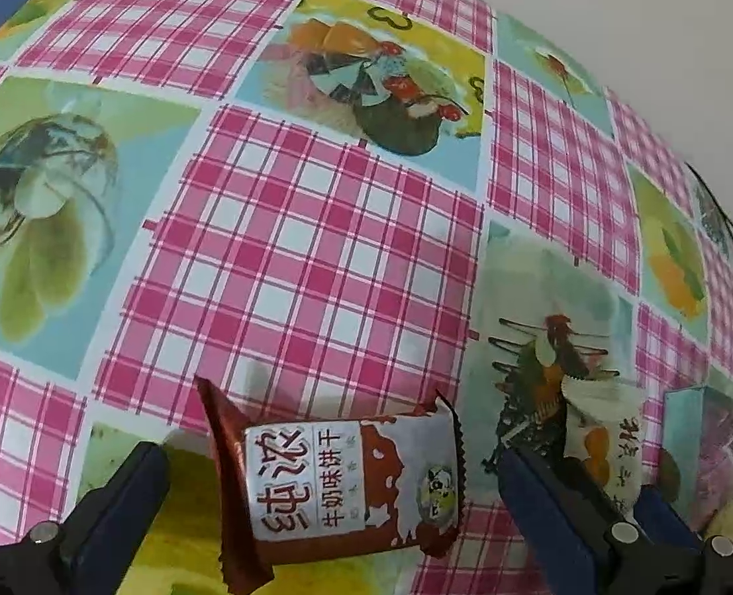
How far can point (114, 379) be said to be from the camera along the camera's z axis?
0.105m

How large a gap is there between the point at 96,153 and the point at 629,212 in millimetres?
293

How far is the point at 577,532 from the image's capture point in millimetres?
65

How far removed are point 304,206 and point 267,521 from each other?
4.17 inches

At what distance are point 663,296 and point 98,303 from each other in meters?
0.305

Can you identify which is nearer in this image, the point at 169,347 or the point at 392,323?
the point at 169,347

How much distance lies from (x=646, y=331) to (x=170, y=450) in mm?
251

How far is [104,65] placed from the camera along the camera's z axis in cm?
13.3

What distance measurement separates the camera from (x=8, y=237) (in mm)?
102

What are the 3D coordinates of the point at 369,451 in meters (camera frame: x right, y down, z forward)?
(0.001, 0.041, 0.103)

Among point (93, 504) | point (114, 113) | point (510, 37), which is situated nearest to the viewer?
point (93, 504)

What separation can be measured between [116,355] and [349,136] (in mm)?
122

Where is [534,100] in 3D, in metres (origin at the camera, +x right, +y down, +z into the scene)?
(0.106, -0.124, 0.219)

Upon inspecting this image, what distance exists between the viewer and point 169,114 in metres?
0.137

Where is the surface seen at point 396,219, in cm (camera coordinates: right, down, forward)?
(1.2, -3.1, 15.7)

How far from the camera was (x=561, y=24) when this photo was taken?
0.251 meters

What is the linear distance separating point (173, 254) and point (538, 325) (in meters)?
0.151

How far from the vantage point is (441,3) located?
8.71 inches

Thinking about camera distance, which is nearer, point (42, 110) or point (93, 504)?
point (93, 504)

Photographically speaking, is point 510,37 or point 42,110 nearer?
point 42,110

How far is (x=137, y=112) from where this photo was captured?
0.133 metres

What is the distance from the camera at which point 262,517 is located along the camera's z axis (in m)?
0.088

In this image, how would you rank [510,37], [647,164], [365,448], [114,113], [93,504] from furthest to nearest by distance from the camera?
[647,164] > [510,37] > [114,113] > [365,448] > [93,504]
